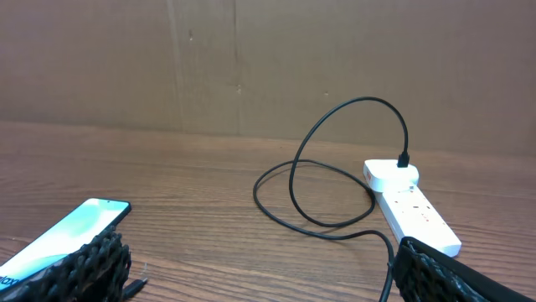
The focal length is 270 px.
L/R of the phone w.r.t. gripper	Left.
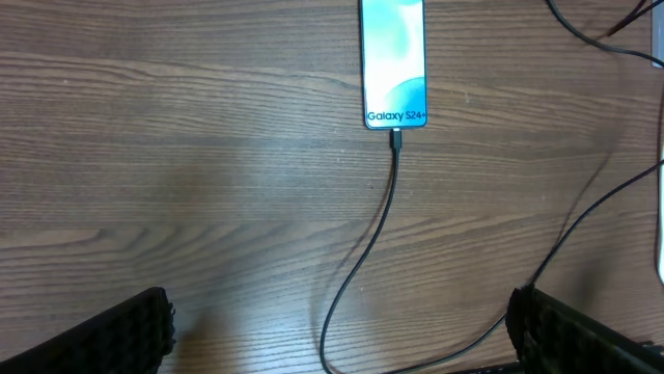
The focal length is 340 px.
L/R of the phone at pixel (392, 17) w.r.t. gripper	Right.
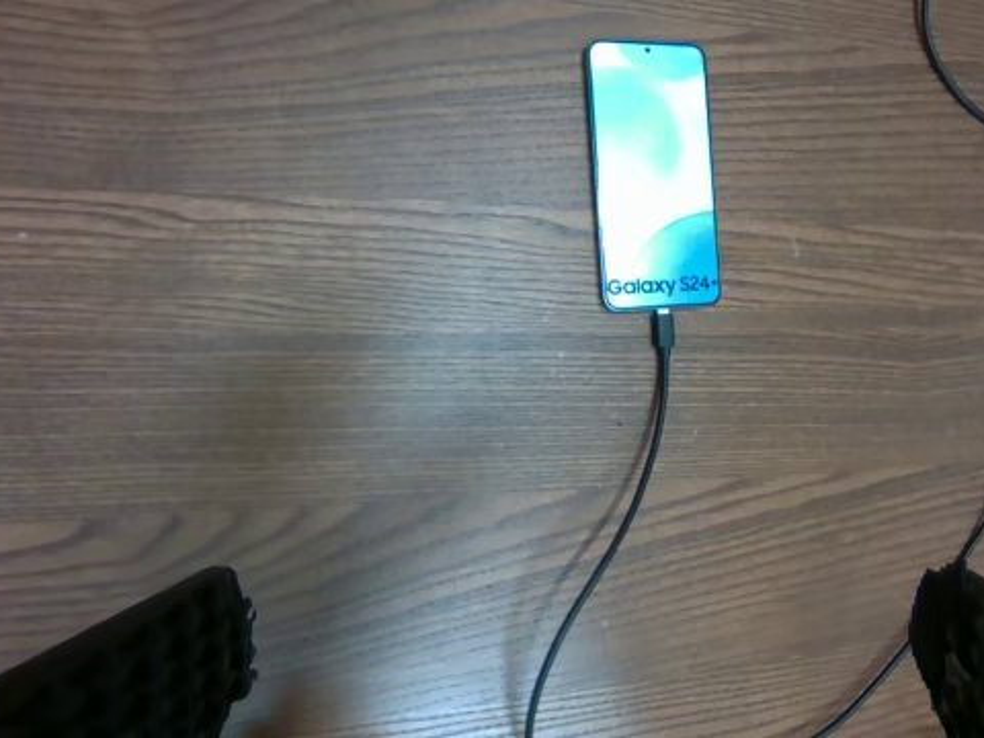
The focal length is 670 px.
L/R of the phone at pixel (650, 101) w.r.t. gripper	Right.
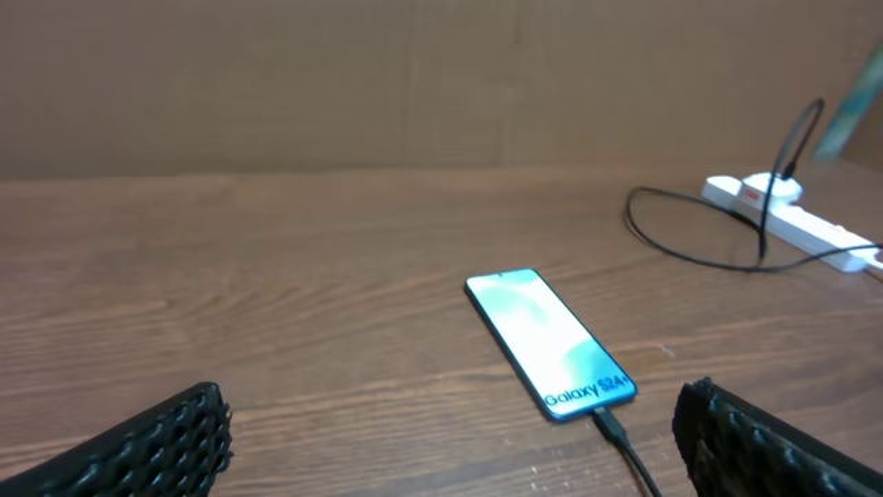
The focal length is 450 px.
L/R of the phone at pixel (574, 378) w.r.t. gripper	Right.
